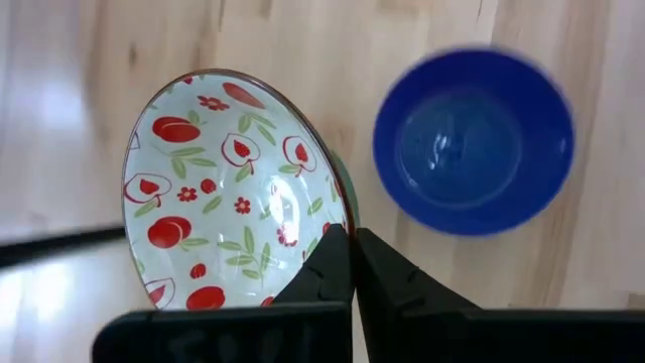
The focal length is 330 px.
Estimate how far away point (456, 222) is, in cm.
23.3
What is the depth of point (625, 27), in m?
0.238
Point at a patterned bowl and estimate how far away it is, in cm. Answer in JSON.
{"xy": [234, 192], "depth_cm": 16.4}
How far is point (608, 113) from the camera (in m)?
0.242
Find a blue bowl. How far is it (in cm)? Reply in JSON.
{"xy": [474, 141], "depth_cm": 25.5}
